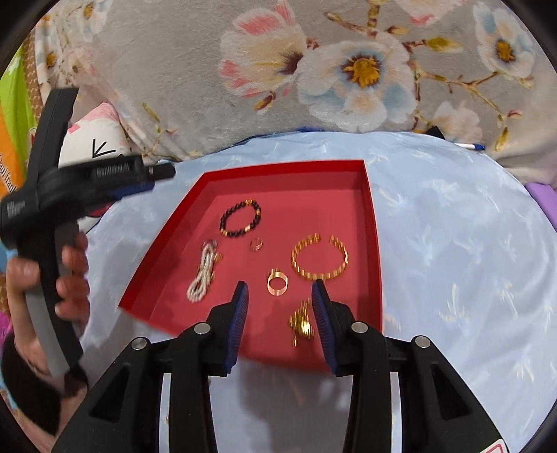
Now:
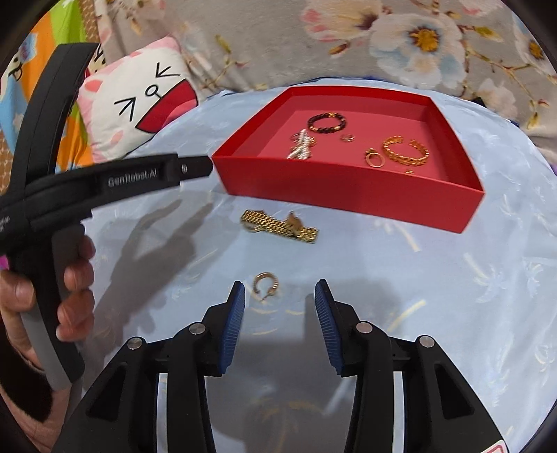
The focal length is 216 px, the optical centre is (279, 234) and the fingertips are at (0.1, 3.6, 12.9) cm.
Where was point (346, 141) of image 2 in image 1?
[254, 251]
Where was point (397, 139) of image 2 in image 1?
[312, 238]
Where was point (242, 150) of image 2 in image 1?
[147, 289]
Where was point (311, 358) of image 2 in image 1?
out of view
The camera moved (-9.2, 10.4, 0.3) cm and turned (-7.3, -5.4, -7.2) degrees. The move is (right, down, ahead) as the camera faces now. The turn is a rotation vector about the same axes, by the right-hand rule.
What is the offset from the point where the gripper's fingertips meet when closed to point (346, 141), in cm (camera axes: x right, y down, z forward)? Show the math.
Match in image 1: (254, 251)
Lens distortion: too large to triangulate
Depth by eye ≈ 25.1 cm
Right of the camera ≈ 8.6 cm
Down from the camera ≈ -11.9 cm
From the fingertips = (right, down, depth) − fingertips = (8.6, -11.9, 25.1) − (0.1, 3.6, 12.9) = (8.5, -15.5, 12.2) cm
Between the fingers? no
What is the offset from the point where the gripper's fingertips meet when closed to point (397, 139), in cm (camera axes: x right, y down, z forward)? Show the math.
Match in image 1: (312, 238)
Lens distortion: too large to triangulate
Depth by eye ≈ 23.1 cm
Right of the camera ≈ 15.3 cm
Down from the camera ≈ -12.4 cm
From the fingertips = (right, down, depth) − fingertips = (15.3, -12.4, 23.1) − (0.1, 3.6, 12.9) = (15.2, -16.0, 10.2) cm
Between the fingers? no
